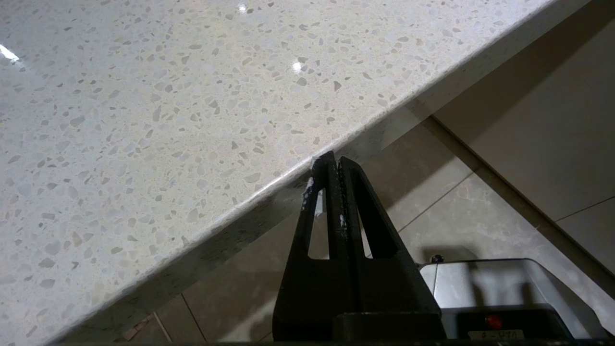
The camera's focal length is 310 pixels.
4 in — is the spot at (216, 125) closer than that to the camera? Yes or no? no
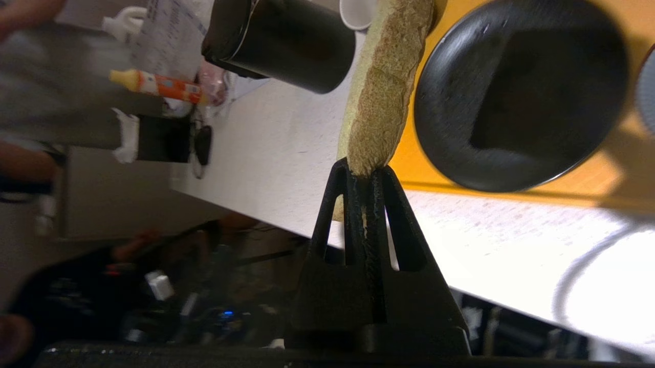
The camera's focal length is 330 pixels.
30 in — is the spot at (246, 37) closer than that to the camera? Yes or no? yes
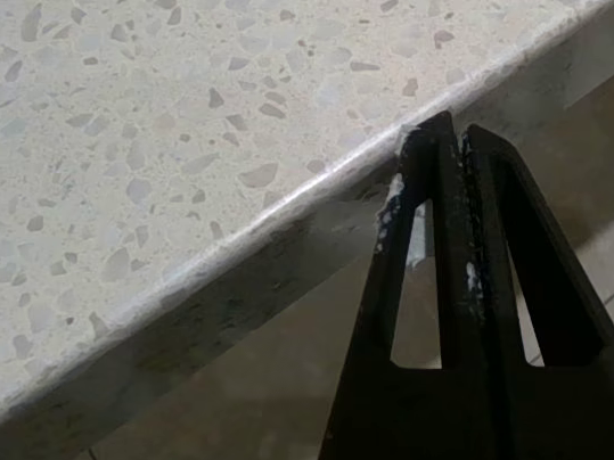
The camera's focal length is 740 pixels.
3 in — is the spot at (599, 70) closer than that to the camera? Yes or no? no
